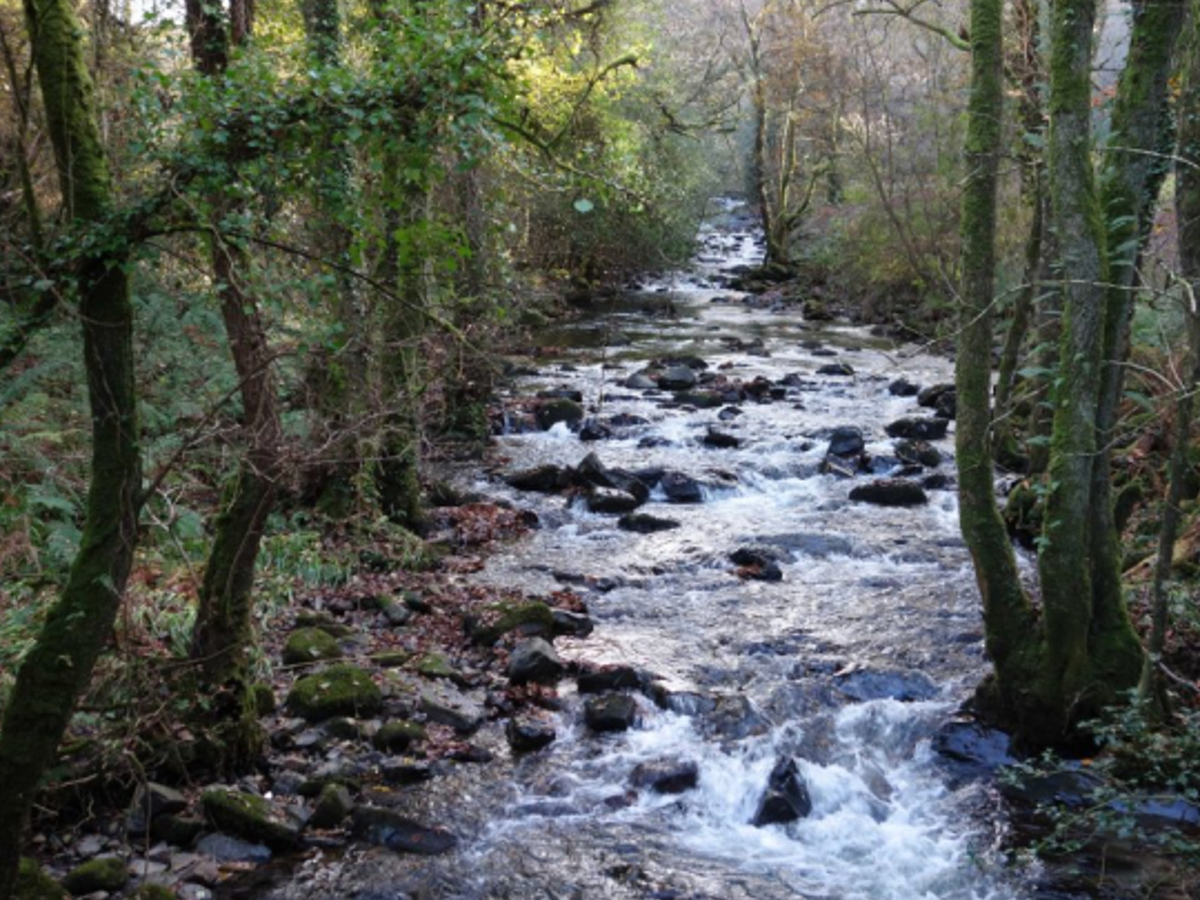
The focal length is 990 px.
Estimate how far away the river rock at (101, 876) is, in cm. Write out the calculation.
Edges: (63, 880), (130, 871)
Physical size ≈ 35.4 cm
Size in the image = √((130 − 63)² + (880 − 871)²) = 68 px
Distance = focal length × physical size ÷ size in the image = 990 × 35.4 ÷ 68 = 515.4 cm
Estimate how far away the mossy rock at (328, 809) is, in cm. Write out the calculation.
Edges: (331, 783), (331, 829)
Physical size ≈ 29.2 cm
Size in the image = 829 − 783 = 46 px
Distance = focal length × physical size ÷ size in the image = 990 × 29.2 ÷ 46 = 628.4 cm
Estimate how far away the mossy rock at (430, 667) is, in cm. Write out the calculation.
Edges: (411, 667), (452, 666)
Physical size ≈ 35.3 cm
Size in the image = √((452 − 411)² + (667 − 666)²) = 41 px
Distance = focal length × physical size ÷ size in the image = 990 × 35.3 ÷ 41 = 852.4 cm
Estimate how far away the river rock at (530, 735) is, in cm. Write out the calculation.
Edges: (506, 735), (556, 735)
Physical size ≈ 38.6 cm
Size in the image = 556 − 506 = 50 px
Distance = focal length × physical size ÷ size in the image = 990 × 38.6 ÷ 50 = 764.3 cm
